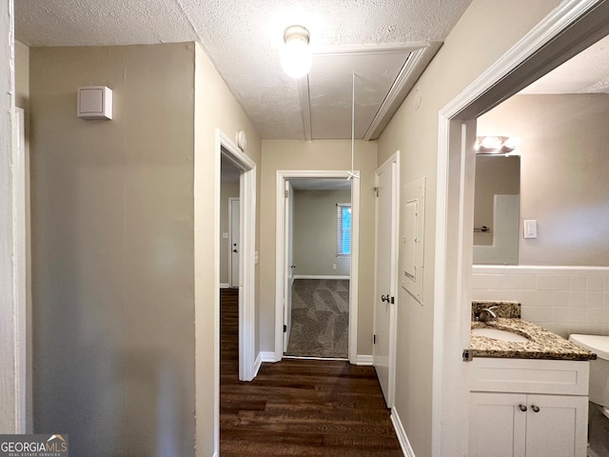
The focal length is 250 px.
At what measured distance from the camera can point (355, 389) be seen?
2266mm

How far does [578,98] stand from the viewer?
5.58 feet

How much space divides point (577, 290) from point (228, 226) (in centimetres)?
512

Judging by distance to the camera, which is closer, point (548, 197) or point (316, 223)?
point (548, 197)

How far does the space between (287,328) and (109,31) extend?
9.15 feet

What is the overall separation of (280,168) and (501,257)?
6.68 feet

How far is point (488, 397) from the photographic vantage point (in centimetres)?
129

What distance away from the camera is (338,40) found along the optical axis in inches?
48.0

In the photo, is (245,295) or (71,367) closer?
(71,367)

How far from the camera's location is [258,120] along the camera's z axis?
7.16 feet

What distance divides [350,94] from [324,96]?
175mm

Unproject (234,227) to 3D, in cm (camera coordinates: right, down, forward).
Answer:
(-150, -3, 545)

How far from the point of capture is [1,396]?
0.37 meters

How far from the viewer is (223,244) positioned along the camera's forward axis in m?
5.43

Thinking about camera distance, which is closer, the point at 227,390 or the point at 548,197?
the point at 548,197

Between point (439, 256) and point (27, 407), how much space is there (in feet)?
7.28

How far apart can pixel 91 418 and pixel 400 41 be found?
7.85ft

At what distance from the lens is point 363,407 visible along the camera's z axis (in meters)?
2.06

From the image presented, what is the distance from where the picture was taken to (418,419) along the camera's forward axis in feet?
4.82

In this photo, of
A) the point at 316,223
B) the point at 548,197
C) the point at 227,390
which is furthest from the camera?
the point at 316,223

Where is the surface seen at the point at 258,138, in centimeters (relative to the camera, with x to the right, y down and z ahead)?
(-45, -88, 249)

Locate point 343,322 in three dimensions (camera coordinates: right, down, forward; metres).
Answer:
(0.57, 1.39, 3.76)

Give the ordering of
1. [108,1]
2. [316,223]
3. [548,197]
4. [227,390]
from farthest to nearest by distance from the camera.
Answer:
[316,223], [227,390], [548,197], [108,1]
